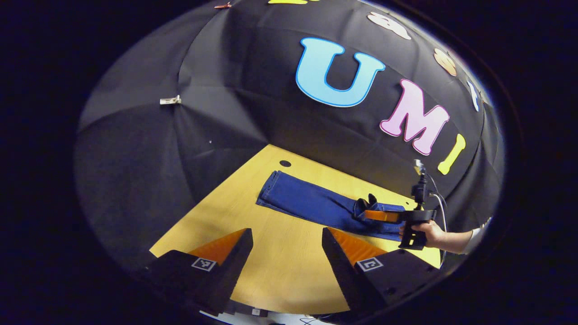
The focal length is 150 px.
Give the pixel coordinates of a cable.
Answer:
[441,205]

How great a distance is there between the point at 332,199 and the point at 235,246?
453 millimetres

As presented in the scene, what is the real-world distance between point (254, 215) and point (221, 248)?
261 millimetres

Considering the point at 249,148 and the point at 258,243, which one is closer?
the point at 258,243

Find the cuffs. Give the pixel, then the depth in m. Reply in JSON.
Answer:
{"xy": [267, 188], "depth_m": 0.443}

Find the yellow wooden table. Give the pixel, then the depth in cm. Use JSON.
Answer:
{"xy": [280, 271], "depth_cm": 23.0}

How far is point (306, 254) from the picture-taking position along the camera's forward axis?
0.283 meters

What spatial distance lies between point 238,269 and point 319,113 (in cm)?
57.4

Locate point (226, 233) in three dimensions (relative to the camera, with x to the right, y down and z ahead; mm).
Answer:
(-143, 178, 275)

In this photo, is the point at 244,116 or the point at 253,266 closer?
the point at 253,266

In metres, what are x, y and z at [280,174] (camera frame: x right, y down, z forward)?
(-0.029, 0.036, 0.524)

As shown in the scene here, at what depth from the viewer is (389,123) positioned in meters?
0.460

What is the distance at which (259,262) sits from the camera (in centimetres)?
23.8

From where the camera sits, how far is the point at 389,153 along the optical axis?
0.541 meters

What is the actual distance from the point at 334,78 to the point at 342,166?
446 mm

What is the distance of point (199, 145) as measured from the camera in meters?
0.545

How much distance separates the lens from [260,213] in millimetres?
360

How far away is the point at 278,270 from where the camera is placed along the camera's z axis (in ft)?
0.759

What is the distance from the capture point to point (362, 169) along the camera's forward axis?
0.634 m

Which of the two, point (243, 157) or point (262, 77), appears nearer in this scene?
point (262, 77)
